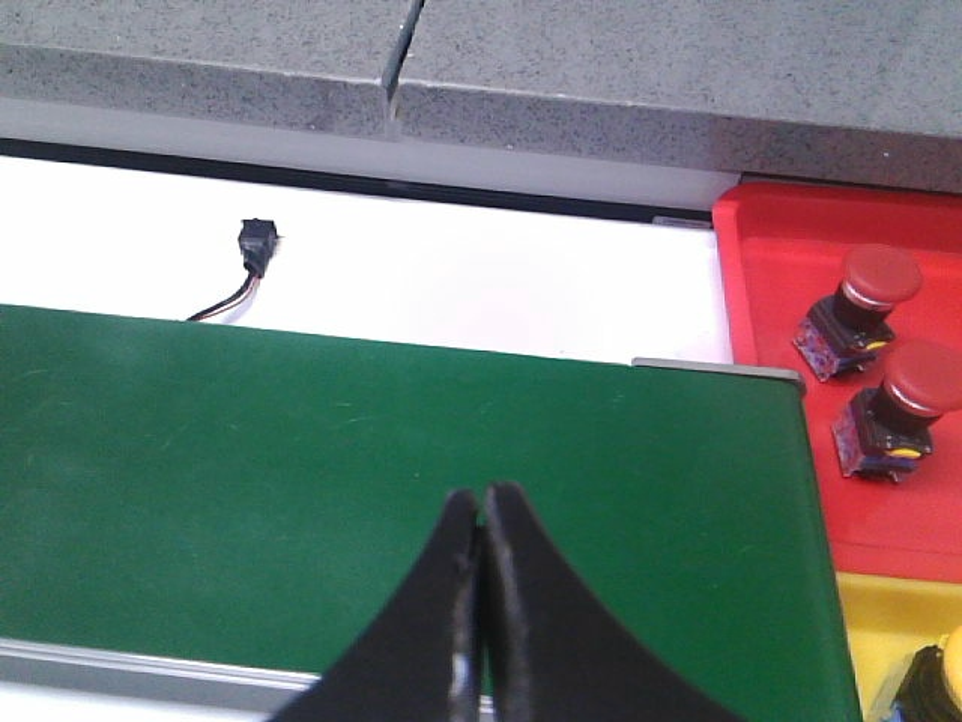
- Which sideways direction should the gripper take to stay clear of the yellow plastic tray at (896, 617)?
- left
- So, are my fingers currently left of the red plastic tray at (786, 236)?
- yes
- Suppose the yellow plastic tray at (896, 617) doesn't move. Would the red plastic tray at (786, 236) have to travel farther from the camera or closer to the camera to reach it?
- closer
- Vertically in the frame, which direction is the red plastic tray at (786, 236) from the yellow plastic tray at (896, 617): down or up?
- up
